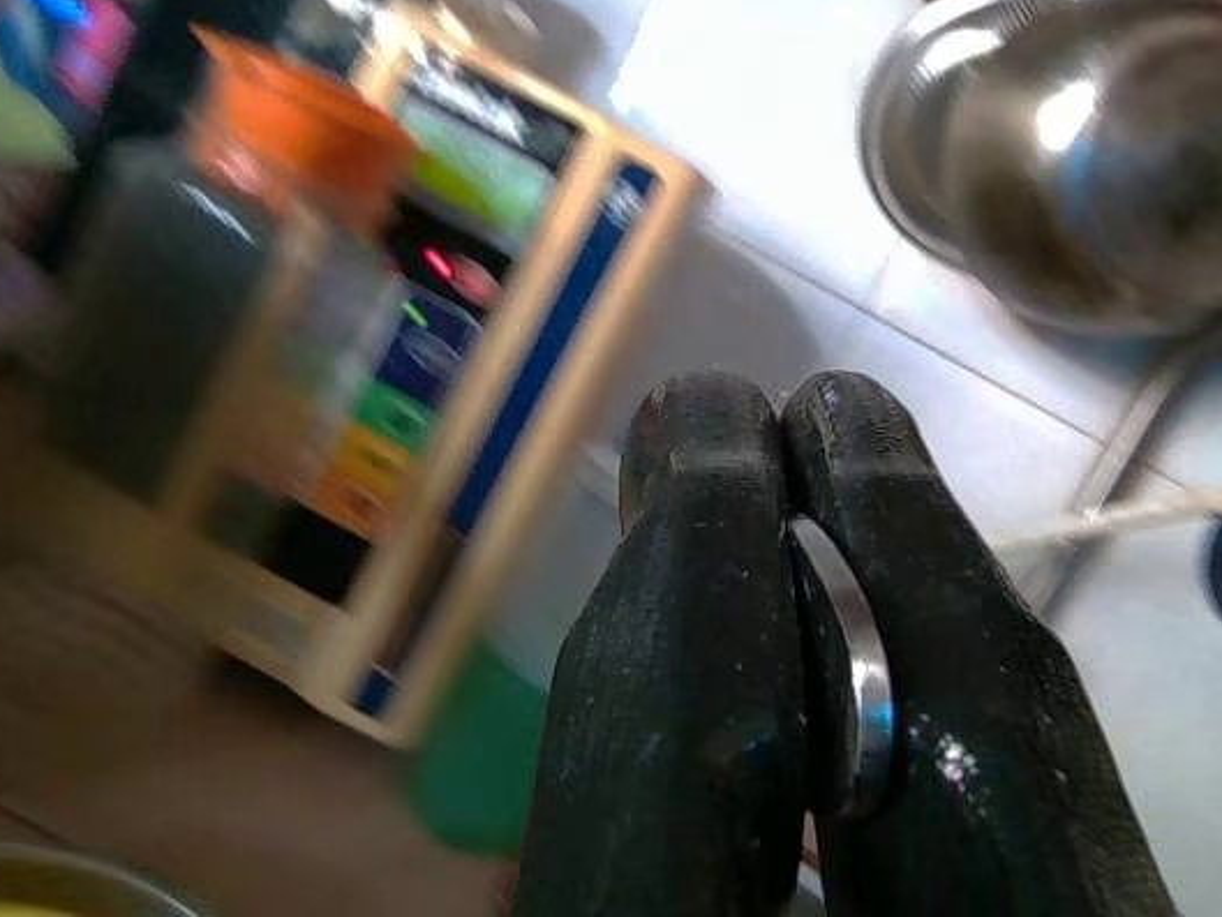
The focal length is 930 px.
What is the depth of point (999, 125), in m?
0.442
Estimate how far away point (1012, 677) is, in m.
0.060
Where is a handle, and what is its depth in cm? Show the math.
Location: (855, 673)
Edges: (835, 542), (861, 816)
Span in pixels = √((861 − 835)² + (816 − 542)²) = 275 px
Actual span ≈ 1.9 cm
Distance from the camera = focal length × actual span / span in pixels = 930 × 1.9 / 275 = 6.4 cm
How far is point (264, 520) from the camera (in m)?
0.356
